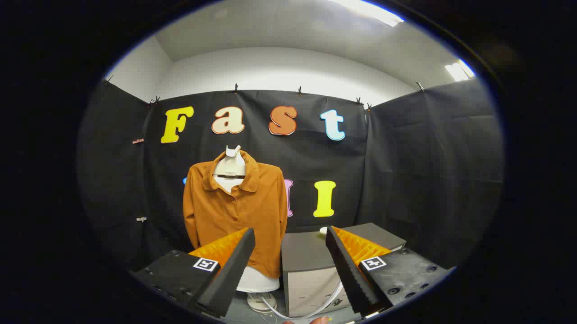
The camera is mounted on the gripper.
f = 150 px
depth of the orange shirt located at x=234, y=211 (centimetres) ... 51.6
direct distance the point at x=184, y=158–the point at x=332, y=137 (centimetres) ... 105.7
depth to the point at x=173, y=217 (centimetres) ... 76.1
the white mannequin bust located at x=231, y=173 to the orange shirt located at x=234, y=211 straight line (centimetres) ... 17.1
